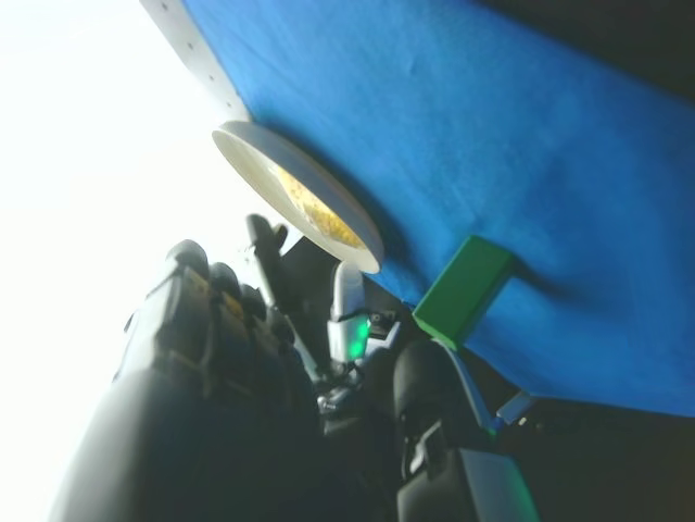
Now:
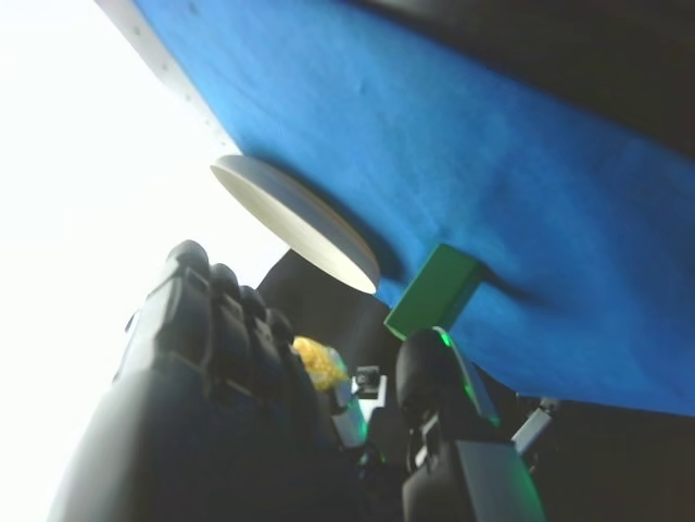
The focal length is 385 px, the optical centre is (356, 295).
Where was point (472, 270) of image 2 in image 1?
[505, 264]
